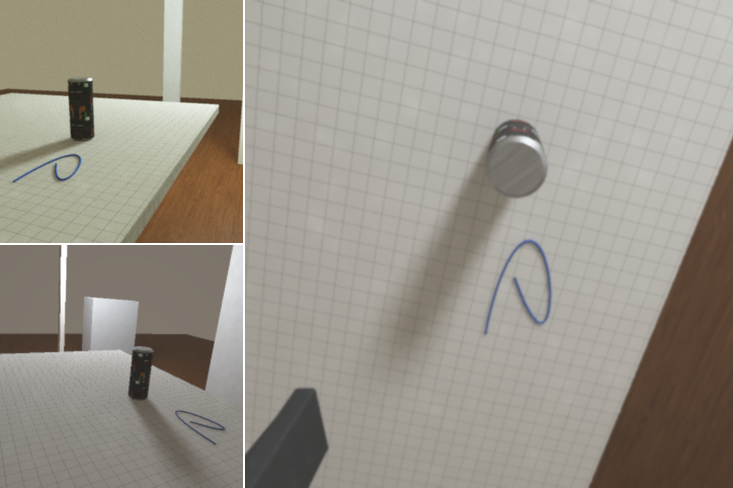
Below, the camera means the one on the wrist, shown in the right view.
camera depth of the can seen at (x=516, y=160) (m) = 0.391
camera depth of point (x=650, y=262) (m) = 0.561
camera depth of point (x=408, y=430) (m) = 0.668
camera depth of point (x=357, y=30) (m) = 0.487
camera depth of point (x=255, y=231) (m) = 0.571
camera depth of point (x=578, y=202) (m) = 0.539
